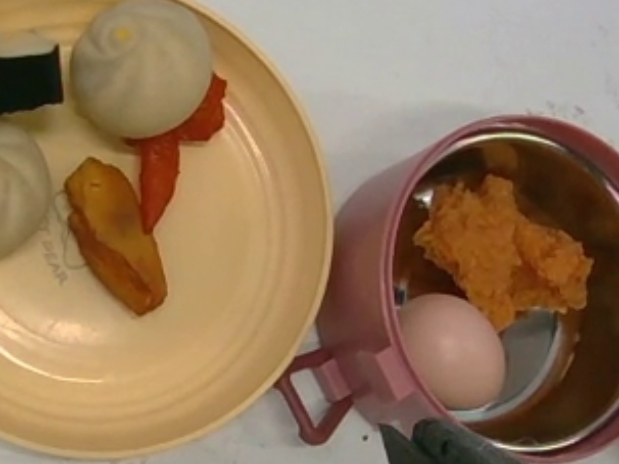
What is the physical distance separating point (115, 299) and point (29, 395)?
0.055 meters

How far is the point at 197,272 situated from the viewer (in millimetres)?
386

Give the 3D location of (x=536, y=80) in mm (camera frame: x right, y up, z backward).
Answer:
(112, 75, -484)

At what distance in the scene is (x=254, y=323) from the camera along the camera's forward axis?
0.385 metres

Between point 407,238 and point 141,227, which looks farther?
point 407,238

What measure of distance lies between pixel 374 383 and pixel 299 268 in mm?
61

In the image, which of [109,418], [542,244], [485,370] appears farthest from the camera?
[542,244]

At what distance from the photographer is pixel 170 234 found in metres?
0.385

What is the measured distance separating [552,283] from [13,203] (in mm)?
236

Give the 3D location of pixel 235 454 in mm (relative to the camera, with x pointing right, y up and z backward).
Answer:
(-33, -98, -381)

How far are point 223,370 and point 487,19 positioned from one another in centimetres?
23.1

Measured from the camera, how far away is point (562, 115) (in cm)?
48.7

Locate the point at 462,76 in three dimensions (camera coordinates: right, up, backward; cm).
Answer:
(7.3, 7.5, -46.7)

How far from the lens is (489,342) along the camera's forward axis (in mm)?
392

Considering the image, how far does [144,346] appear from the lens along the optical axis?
1.215ft

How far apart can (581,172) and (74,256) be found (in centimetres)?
22.7

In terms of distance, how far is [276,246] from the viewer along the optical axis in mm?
395

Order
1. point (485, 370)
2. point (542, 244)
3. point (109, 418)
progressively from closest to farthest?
point (109, 418)
point (485, 370)
point (542, 244)

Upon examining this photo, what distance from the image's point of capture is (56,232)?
36.4 cm

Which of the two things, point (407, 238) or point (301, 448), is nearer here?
point (301, 448)

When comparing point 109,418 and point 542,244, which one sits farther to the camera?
point 542,244

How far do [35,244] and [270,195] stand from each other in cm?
10.6

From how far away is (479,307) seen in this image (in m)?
0.413
